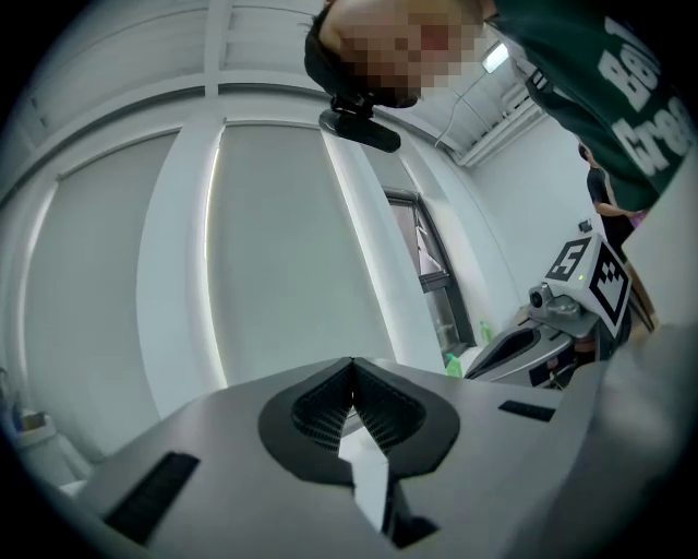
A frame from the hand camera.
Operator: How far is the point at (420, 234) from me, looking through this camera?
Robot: Roughly 137.9 centimeters
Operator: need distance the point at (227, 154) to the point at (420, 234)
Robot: Roughly 155.5 centimeters
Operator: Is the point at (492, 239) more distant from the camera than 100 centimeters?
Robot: Yep
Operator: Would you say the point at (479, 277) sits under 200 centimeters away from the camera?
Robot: Yep
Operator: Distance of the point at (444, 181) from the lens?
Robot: Roughly 122.7 centimeters
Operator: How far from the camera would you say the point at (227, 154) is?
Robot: Roughly 71.2 centimeters
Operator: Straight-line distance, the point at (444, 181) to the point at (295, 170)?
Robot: Roughly 124.6 centimeters
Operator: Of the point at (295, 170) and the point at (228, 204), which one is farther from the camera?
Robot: The point at (295, 170)
